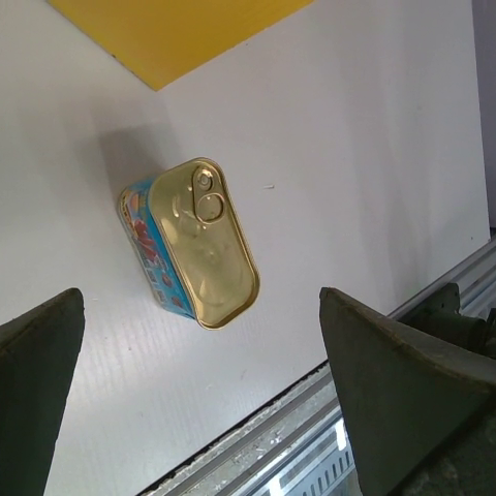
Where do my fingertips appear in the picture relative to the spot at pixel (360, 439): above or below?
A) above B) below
A
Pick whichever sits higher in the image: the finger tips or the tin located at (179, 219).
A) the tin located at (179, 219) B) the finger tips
A
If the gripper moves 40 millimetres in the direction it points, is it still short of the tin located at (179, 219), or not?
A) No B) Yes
B
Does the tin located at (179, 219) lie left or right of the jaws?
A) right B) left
B
